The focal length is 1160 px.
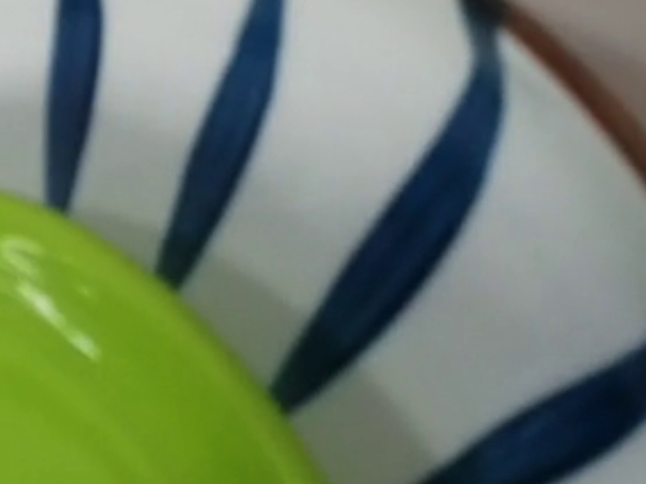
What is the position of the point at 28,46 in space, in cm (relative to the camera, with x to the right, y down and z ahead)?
(-3.6, -2.4, 13.9)

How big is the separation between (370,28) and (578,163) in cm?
2.6

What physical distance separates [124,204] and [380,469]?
4.3 cm

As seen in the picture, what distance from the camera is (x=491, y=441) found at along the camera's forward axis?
106mm

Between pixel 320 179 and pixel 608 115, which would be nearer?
pixel 608 115

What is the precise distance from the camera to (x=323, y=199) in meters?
0.12

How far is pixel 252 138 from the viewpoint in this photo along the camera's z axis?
12.2 cm

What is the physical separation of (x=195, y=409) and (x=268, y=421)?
11 mm

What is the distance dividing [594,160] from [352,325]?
0.03 meters

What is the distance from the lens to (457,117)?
0.11m

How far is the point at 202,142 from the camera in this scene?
125 mm

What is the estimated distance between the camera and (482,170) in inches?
4.23

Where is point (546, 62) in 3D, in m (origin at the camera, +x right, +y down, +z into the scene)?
(0.018, -0.015, 0.095)

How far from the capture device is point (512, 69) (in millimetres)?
100

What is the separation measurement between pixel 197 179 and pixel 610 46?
2.02 inches

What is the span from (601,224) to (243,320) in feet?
0.13

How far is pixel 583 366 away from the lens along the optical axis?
0.333 feet

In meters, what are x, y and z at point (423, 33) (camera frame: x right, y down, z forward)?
(0.009, -0.019, 0.108)

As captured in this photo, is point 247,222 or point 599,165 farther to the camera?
point 247,222

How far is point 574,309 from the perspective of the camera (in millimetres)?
102
